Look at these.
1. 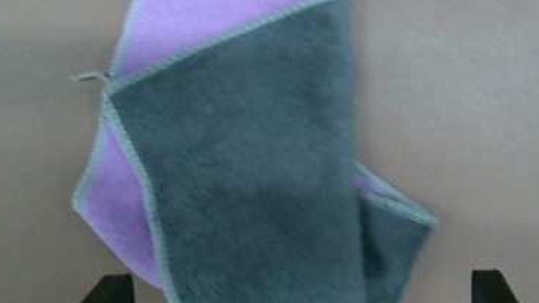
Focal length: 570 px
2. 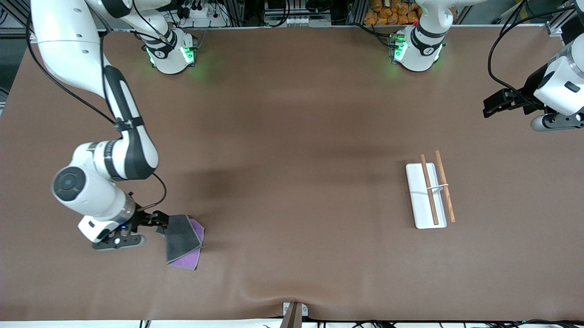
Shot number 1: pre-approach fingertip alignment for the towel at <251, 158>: 0.032m left and 0.005m up
